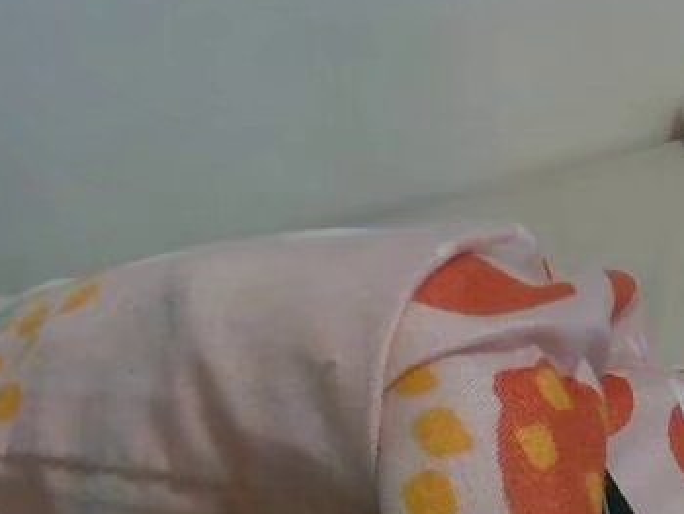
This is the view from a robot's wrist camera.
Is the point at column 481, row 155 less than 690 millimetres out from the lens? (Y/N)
N
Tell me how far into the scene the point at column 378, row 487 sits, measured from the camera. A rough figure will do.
approx. 76 millimetres
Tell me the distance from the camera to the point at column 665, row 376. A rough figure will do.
approx. 142 millimetres
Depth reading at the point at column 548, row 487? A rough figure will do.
approx. 70 millimetres
